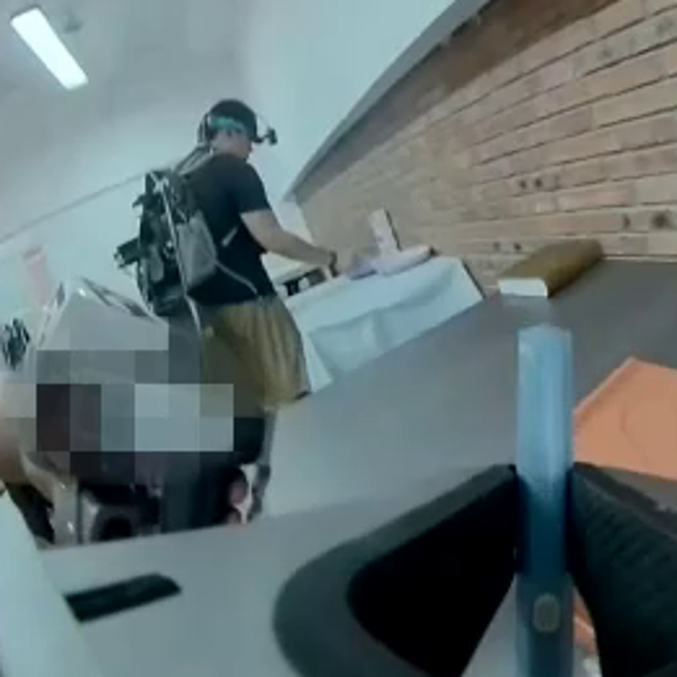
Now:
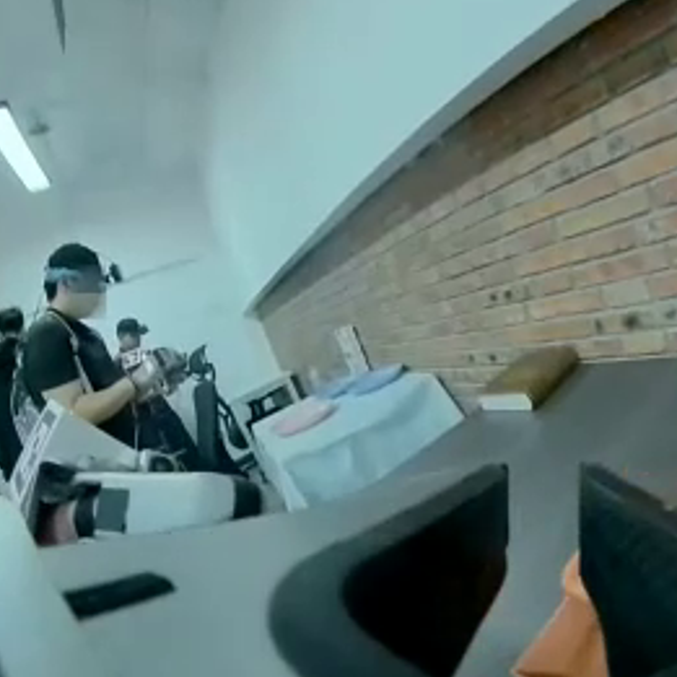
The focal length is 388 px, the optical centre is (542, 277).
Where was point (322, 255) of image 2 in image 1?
[358, 139]
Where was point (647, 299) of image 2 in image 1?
out of view
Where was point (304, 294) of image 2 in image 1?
[340, 177]
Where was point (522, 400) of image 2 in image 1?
[539, 287]
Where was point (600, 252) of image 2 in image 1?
[636, 144]
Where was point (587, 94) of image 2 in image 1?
out of view
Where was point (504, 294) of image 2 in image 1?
[534, 182]
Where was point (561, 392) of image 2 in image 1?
[580, 284]
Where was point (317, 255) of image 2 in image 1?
[353, 139]
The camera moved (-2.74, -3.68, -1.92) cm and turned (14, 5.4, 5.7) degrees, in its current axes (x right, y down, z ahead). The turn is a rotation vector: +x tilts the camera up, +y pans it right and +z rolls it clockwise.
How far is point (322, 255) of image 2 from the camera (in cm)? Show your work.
Same point in image 1: (358, 139)
Lens distortion: too large to triangulate
Depth ≈ 178.4 cm
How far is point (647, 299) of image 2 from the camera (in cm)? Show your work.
Same point in image 1: out of view, so can't triangulate
Depth ≈ 77.1 cm
